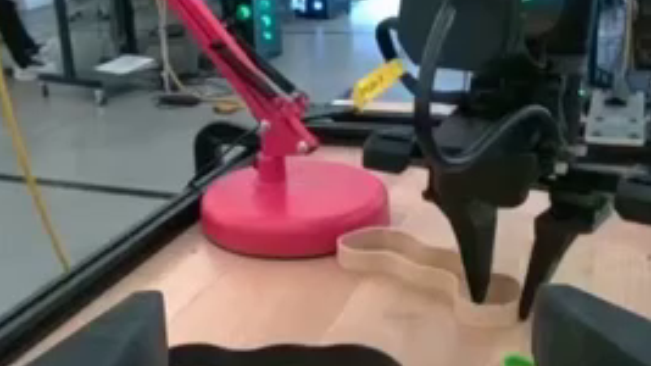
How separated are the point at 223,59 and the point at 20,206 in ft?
8.15

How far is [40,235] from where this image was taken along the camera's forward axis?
260.7 centimetres

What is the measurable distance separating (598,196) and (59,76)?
447.7 centimetres

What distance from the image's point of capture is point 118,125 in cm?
385.9

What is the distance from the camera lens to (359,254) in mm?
538

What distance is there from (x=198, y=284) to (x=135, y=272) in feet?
0.17

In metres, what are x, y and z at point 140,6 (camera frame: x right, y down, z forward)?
(-1.163, -1.102, 4.849)

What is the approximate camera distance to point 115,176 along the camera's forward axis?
3163mm

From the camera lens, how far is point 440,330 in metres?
0.46

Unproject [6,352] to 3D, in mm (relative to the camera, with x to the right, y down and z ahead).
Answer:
(-180, 95, 432)

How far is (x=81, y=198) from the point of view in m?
2.93

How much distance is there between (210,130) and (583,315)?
683 mm

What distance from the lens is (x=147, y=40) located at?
4926mm

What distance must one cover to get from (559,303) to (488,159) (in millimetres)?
293

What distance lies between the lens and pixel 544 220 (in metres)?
0.44

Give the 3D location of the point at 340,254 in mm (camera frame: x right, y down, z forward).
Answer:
(9, 49, 546)

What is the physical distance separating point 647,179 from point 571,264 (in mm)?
143

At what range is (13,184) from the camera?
307.7 centimetres
